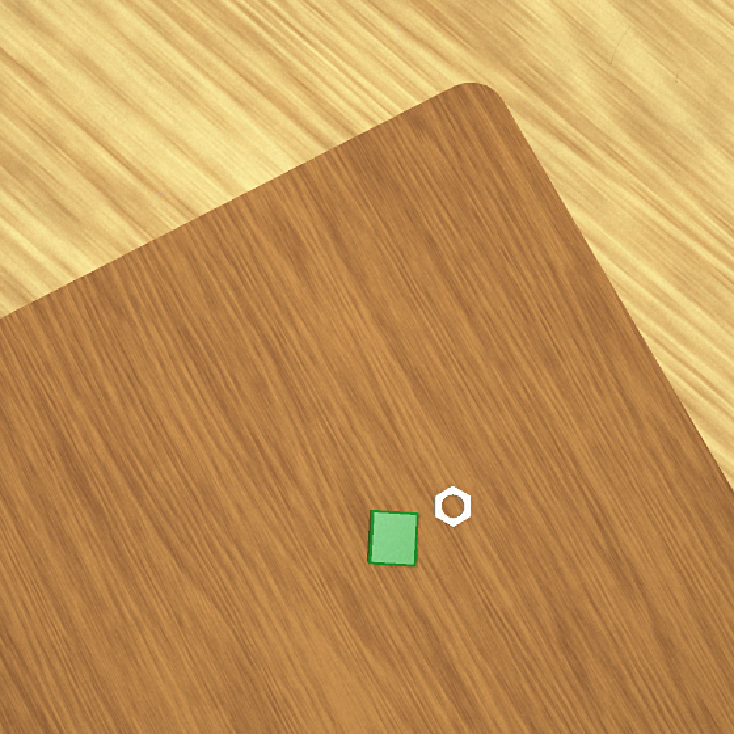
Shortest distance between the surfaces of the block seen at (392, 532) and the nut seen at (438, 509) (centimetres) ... 0.9 cm
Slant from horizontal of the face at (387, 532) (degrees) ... 0°
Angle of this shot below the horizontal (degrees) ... 82°
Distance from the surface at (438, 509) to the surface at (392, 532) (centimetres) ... 3.2 cm
